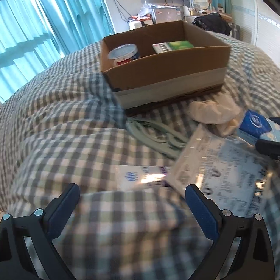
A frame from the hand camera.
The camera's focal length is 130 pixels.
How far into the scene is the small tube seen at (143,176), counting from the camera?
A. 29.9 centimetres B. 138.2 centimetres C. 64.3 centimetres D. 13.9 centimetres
D

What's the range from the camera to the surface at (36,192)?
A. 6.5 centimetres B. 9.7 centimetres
B

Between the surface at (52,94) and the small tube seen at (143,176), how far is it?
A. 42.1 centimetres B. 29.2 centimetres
B

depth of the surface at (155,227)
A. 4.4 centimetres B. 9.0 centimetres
B

